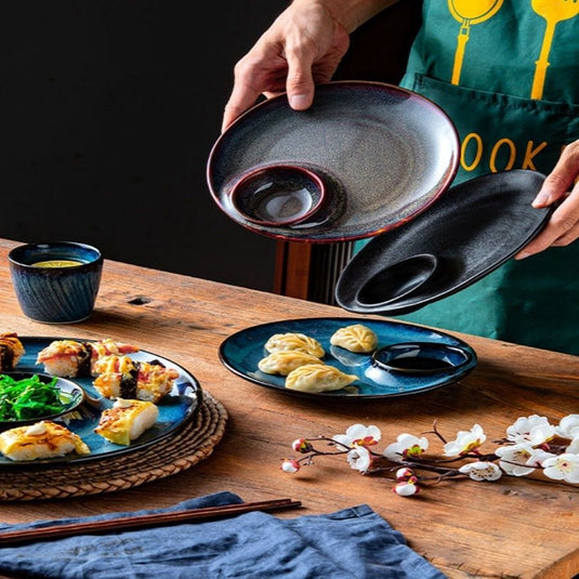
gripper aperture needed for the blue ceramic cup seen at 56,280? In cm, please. ~9 centimetres
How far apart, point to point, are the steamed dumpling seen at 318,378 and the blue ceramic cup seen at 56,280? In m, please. ~0.32 metres
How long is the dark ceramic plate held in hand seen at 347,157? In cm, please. ~26 centimetres
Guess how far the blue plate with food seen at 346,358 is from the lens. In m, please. ~1.56 metres
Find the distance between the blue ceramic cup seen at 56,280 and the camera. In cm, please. ~164 centimetres
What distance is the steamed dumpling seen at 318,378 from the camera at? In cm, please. ~147 centimetres
